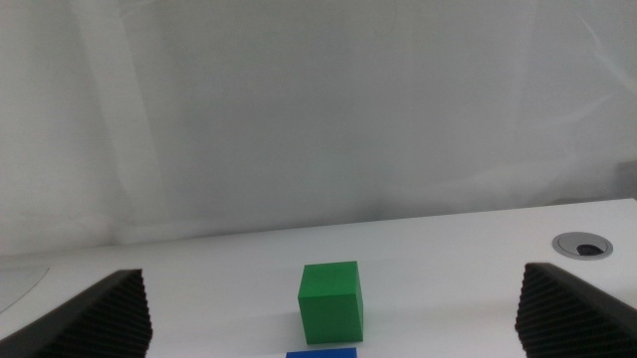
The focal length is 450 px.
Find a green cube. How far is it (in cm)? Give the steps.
Pixel: (330, 296)
Opposite edges: (299, 305), (362, 300)
Size in pixels = sqrt((362 - 299)^2 + (305 - 300)^2) = 63 px
Physical size ≈ 5.2 cm
Distance from the camera = focal length * physical size / size in pixels = 450 * 5.2 / 63 = 37.1 cm
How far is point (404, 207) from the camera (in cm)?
61.5
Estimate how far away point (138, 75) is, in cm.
54.5
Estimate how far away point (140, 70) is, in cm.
54.3
